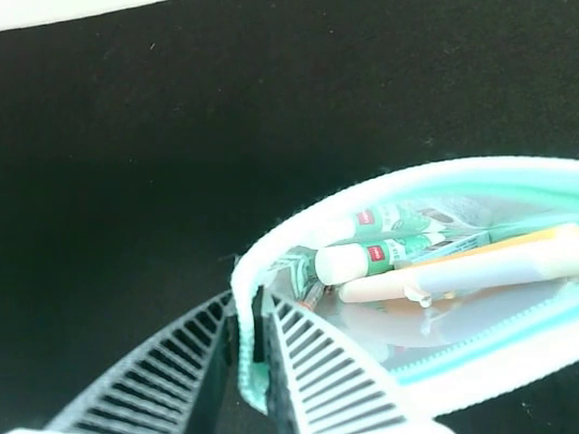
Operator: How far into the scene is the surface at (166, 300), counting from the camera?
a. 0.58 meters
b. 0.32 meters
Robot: b
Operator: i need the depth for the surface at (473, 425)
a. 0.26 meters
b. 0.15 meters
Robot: a
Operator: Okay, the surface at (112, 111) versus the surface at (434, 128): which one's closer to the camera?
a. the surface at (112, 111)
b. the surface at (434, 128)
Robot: b
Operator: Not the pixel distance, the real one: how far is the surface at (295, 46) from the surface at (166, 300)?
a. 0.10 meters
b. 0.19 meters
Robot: b
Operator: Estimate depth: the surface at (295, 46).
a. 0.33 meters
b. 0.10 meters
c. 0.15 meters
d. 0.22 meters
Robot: a
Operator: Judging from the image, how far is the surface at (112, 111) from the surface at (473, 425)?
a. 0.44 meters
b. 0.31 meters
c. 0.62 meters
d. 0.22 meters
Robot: b
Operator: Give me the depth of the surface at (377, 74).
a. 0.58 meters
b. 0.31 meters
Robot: b
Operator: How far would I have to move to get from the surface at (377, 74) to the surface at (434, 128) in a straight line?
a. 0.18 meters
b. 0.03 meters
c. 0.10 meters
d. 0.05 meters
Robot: d
